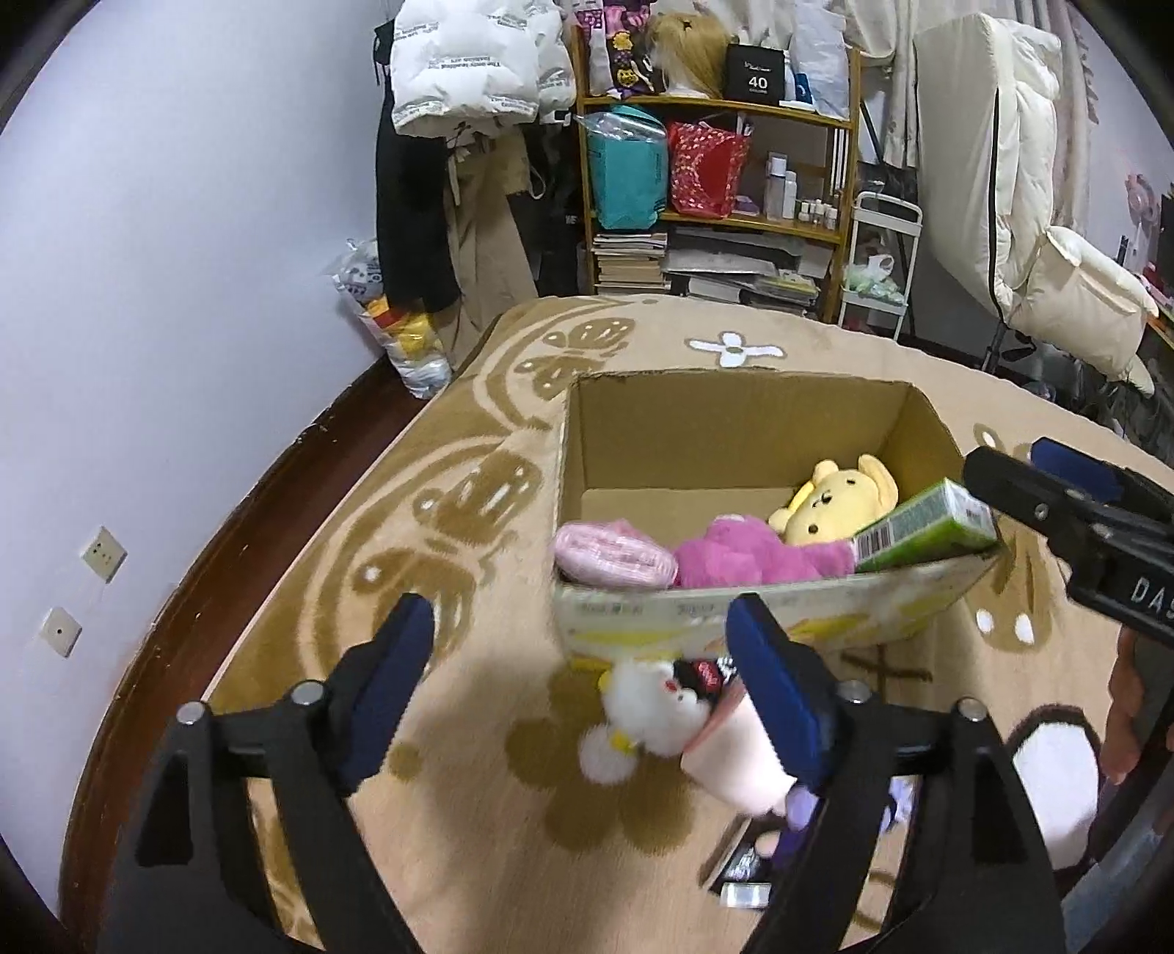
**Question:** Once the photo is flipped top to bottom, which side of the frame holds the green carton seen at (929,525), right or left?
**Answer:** right

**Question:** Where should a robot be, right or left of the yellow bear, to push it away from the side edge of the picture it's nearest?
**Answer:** right

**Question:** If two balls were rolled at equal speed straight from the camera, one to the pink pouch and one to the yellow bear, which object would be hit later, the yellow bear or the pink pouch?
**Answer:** the yellow bear

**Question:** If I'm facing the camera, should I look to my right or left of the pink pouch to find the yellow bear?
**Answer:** left

